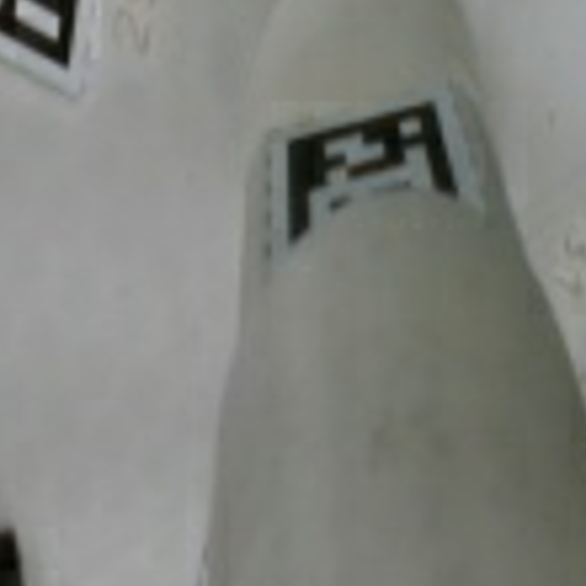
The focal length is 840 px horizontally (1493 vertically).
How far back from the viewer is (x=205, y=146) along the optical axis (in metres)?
0.158

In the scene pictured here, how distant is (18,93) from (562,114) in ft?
0.330

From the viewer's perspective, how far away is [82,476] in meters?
0.178

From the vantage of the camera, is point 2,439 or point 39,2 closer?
point 39,2

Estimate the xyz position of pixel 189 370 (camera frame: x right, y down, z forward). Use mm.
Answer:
(-21, 9, 171)

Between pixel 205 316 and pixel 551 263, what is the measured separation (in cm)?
6.8

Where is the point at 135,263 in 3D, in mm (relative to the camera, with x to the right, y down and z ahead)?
(-31, -3, 165)

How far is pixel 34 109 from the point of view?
157mm

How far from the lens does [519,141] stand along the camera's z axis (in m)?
0.156

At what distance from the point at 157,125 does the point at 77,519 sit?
54mm

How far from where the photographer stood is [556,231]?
0.526 ft

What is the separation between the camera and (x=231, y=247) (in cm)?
16.4

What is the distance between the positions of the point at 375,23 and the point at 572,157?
0.152ft

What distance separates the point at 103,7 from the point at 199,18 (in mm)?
17

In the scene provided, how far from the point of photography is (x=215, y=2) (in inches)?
5.93

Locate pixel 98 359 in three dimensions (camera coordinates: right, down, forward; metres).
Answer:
(-0.039, 0.007, 0.171)

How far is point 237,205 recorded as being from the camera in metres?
0.161

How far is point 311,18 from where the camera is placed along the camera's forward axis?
141 mm

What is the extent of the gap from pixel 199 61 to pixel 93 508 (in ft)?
0.200
